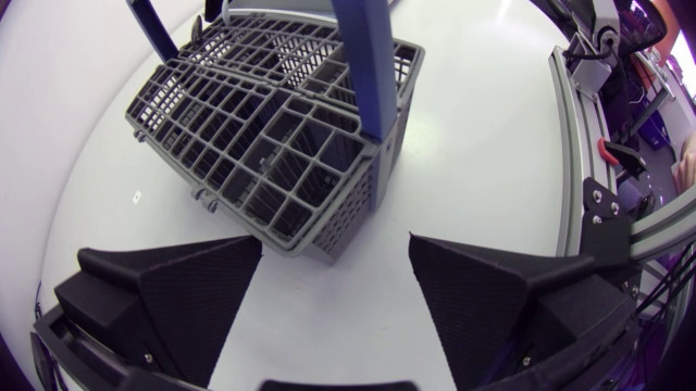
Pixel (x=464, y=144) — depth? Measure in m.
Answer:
about 0.237 metres
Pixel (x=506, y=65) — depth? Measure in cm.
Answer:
about 28.3 centimetres
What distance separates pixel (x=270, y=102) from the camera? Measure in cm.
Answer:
about 14.4 centimetres
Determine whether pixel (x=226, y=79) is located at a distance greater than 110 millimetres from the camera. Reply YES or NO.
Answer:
YES
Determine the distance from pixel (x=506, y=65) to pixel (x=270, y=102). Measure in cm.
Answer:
about 35.2 centimetres
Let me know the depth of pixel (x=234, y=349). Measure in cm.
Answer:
about 17.9 centimetres
